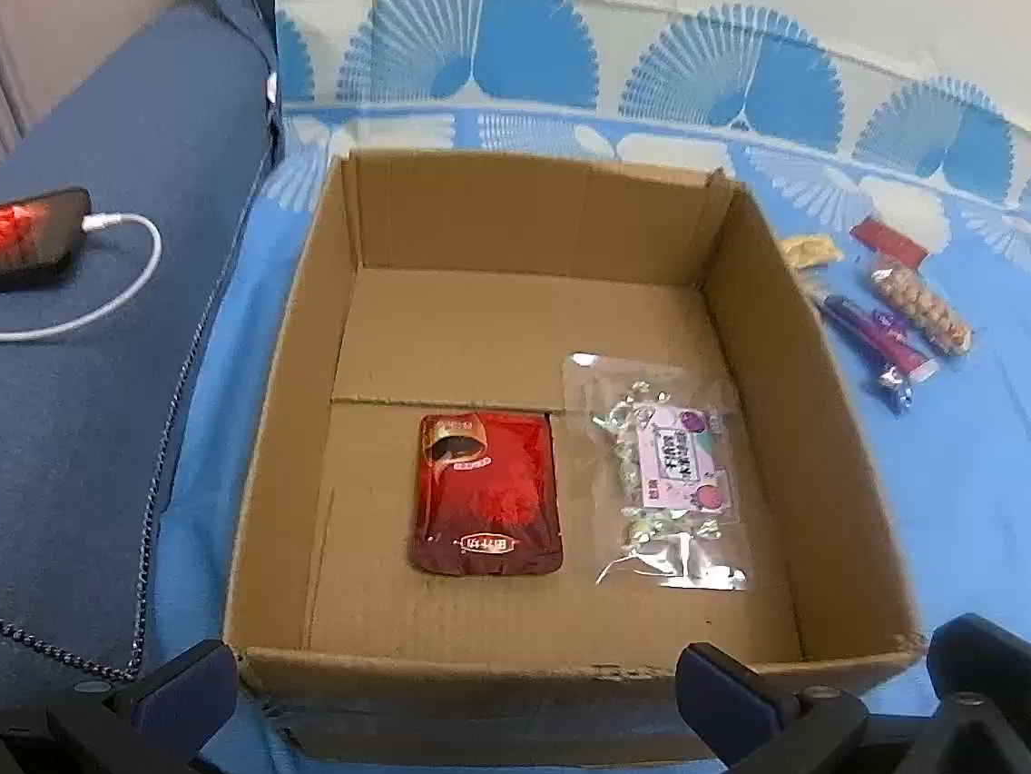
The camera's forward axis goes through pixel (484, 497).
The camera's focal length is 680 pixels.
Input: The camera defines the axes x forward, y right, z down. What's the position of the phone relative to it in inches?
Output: [11.6, -9.4, -5.1]
